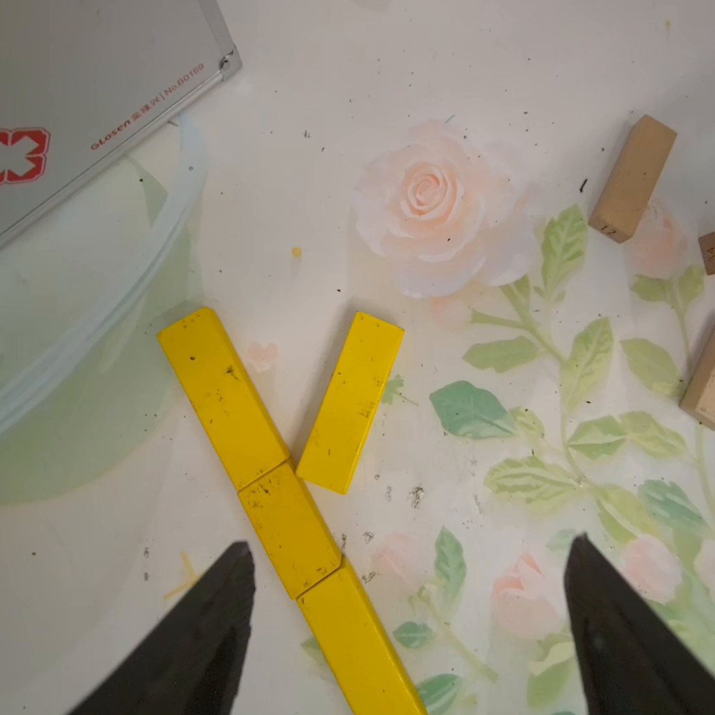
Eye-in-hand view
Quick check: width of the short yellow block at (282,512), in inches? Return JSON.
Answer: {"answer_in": 1.3}
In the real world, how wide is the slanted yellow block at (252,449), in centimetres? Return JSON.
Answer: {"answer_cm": 3.1}
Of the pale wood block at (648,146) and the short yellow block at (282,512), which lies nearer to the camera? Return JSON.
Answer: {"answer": "short yellow block"}
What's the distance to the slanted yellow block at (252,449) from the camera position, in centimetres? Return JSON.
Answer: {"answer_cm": 23.4}
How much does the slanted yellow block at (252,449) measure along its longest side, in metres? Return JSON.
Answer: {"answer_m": 0.090}
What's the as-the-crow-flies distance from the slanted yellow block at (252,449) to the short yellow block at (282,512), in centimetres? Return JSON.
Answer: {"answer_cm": 3.5}
